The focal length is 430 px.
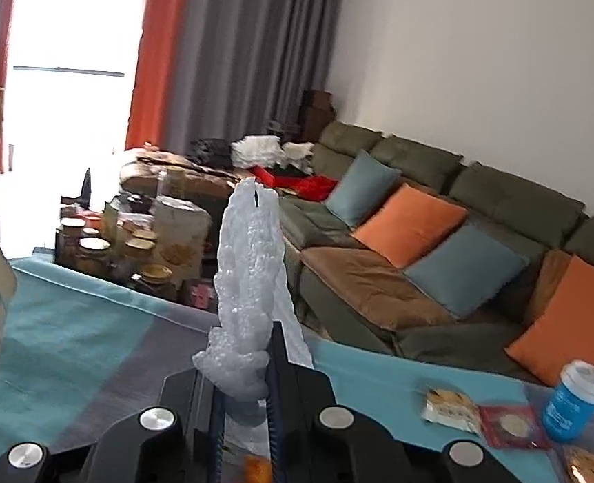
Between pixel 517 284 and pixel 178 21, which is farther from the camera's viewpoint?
pixel 178 21

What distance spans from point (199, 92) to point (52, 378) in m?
3.541

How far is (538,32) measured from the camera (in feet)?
5.547

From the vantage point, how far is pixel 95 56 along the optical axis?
3.213m

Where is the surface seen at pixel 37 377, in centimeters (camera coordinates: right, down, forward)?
(-20.4, 11.1, 28.0)

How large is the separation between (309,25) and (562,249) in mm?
3138

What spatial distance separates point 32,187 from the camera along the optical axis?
9.579 feet

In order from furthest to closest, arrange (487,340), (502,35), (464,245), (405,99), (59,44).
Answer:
(59,44), (405,99), (502,35), (464,245), (487,340)

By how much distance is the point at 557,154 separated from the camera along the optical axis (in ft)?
5.353

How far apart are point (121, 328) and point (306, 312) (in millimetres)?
1529

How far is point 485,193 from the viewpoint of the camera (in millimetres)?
1774

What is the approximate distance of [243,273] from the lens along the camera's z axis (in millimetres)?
132

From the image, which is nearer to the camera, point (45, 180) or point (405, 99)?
point (405, 99)

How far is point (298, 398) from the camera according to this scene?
8.4 centimetres

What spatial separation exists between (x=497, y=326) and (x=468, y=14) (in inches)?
73.31

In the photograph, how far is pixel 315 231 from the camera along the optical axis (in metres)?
1.963

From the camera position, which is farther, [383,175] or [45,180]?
[45,180]

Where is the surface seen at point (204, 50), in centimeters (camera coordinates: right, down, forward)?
(-77.0, -166.7, 335.2)

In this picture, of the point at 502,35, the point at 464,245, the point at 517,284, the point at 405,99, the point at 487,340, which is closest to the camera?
the point at 487,340

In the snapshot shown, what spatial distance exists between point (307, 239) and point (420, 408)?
5.077ft

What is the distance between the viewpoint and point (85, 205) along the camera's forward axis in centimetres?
139.6

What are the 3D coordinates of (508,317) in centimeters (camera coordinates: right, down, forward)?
(78.9, 27.6, 141.4)

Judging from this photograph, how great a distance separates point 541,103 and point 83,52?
3.542 metres
